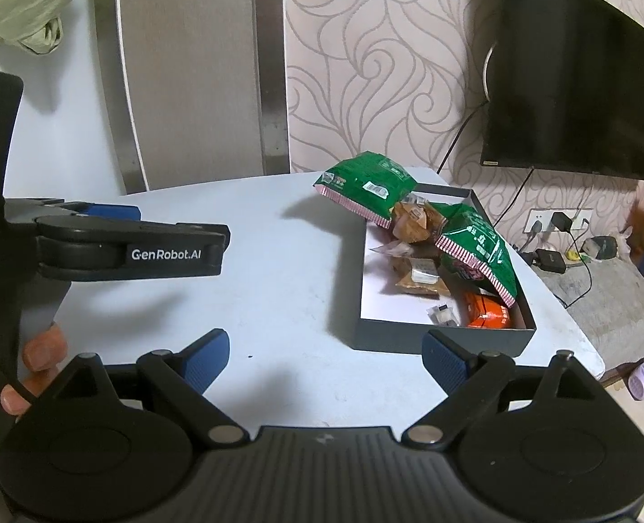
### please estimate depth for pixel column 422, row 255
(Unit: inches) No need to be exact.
I'd estimate 15 inches.

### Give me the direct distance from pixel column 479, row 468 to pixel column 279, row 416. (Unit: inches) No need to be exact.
approx 9 inches

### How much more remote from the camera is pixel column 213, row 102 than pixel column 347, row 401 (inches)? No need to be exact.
Pixel column 213, row 102 sits 13 inches further back.

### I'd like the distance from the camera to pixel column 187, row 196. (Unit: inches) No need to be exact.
It's 22 inches away.

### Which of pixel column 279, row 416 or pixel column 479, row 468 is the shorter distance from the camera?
I'd say pixel column 479, row 468.

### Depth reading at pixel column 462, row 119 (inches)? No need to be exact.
That's 28 inches.

